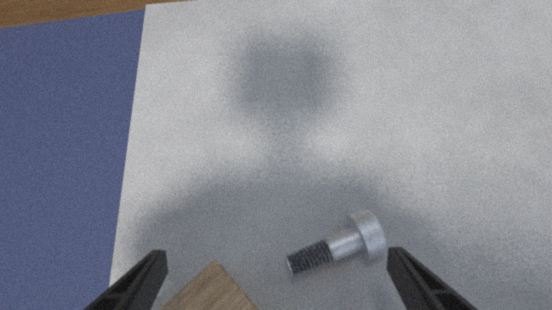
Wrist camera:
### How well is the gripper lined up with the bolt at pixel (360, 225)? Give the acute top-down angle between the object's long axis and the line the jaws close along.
21 degrees

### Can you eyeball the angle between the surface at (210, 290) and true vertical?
90 degrees

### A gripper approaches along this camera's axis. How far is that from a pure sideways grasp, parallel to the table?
65 degrees

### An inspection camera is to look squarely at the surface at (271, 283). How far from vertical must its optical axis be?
0 degrees

